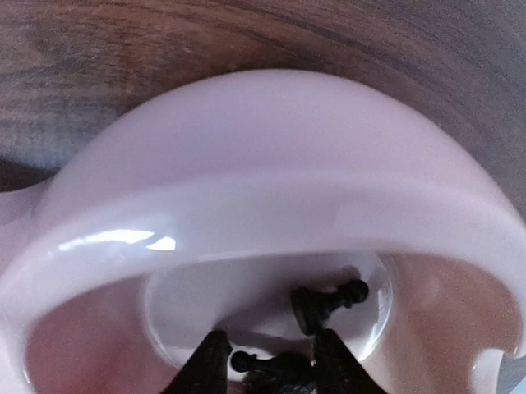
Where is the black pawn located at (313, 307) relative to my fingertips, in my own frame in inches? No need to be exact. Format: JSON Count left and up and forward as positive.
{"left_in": 0, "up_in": 1, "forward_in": 0}
